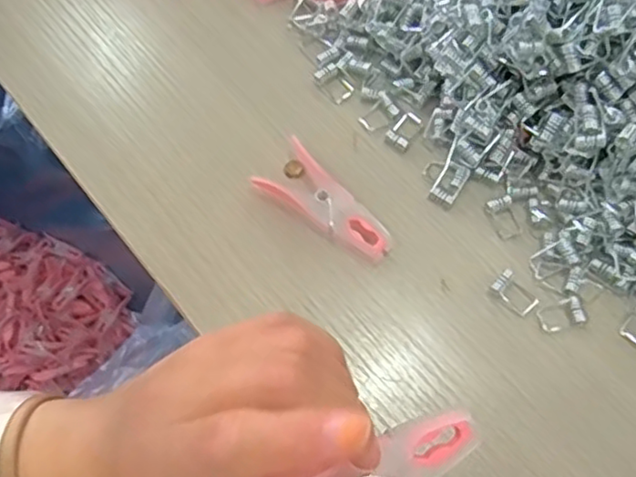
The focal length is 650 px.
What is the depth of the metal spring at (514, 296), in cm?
32.8
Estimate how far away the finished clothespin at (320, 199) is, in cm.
34.0
